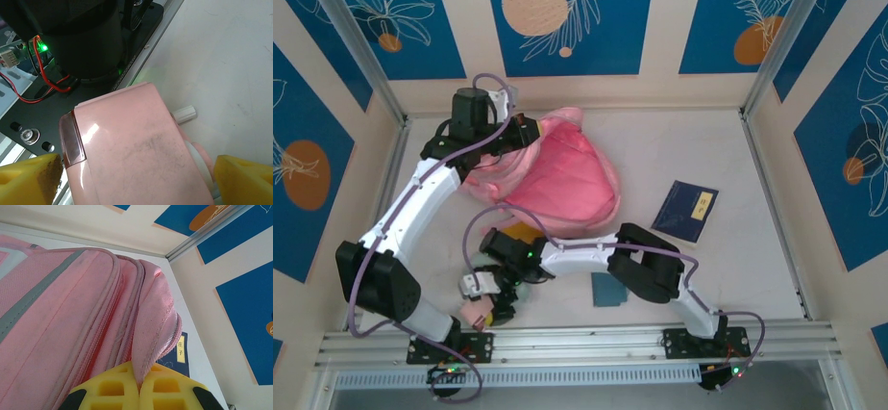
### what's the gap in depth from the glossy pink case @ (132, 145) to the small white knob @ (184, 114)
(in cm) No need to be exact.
6

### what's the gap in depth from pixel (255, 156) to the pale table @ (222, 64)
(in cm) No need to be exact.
4

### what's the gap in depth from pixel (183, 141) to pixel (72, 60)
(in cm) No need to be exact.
4

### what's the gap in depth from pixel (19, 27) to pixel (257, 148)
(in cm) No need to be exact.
6

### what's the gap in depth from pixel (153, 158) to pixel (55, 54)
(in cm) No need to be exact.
4

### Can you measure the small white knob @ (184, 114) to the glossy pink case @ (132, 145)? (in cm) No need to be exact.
8

